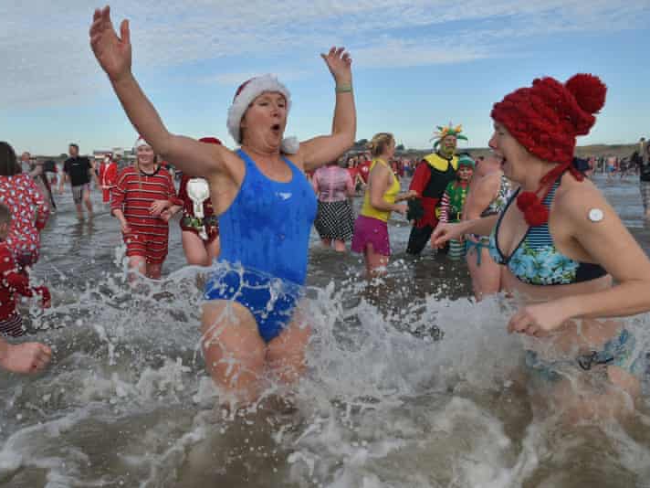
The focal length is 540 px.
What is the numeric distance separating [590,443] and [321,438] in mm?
1315

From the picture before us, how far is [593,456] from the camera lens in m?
2.66

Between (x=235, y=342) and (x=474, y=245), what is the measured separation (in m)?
3.28

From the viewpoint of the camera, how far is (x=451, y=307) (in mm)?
3787

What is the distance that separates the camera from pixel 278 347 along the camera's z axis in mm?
2979

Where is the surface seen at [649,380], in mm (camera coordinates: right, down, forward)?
(2147, 905, 3731)

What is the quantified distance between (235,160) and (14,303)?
279 cm

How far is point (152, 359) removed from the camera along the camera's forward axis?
14.3 ft

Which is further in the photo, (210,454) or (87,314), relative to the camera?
(87,314)

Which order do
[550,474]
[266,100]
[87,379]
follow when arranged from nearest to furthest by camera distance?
[550,474], [266,100], [87,379]

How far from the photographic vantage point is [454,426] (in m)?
2.97

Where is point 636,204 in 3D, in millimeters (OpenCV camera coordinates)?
(10471, -1338, 18918)

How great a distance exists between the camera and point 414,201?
7.71m

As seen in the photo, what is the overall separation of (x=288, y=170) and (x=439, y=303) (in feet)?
5.39

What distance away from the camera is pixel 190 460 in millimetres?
2656

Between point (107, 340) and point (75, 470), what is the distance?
2.21 m

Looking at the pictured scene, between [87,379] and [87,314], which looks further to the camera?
[87,314]

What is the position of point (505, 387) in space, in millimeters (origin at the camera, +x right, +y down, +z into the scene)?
(1054, 843, 3255)

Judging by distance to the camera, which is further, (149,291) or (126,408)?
(149,291)

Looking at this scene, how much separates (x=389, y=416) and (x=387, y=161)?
16.0ft

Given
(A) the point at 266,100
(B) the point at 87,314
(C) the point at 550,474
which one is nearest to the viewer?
(C) the point at 550,474

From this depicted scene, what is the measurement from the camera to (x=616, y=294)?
7.26ft

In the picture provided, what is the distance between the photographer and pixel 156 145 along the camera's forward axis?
256cm
